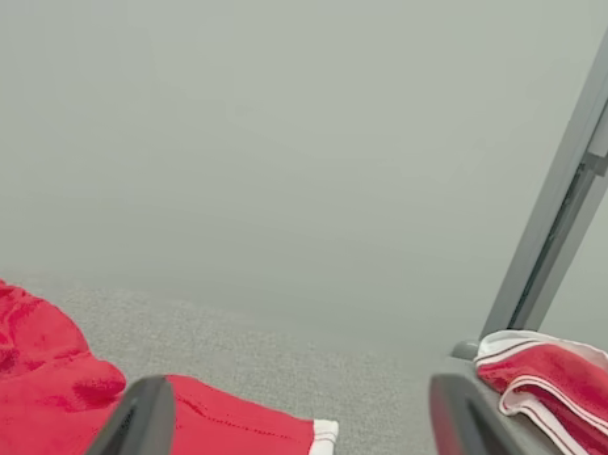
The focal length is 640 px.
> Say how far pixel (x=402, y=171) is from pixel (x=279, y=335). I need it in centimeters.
Around 34.4 cm.
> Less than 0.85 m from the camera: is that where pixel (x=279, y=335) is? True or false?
True.
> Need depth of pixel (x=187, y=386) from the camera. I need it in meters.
Around 0.301 m.
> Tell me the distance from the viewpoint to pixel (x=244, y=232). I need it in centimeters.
Around 75.3 cm.
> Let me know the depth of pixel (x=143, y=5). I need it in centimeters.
Around 68.1 cm.
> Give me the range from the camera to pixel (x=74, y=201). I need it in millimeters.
Around 748 mm.
